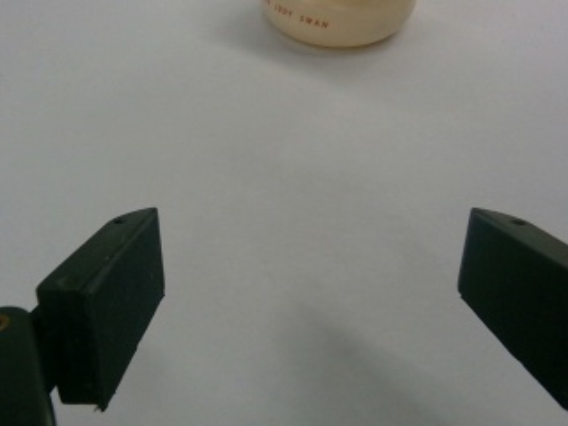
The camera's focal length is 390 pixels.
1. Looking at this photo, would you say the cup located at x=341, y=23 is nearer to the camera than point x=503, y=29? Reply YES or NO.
YES.
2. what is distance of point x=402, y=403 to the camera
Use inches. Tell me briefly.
In this image, the depth of point x=402, y=403 is roughly 5.1 in.
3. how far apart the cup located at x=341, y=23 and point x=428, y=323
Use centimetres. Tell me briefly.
Straight-line distance, the cup located at x=341, y=23 to point x=428, y=323: 17.5 cm.
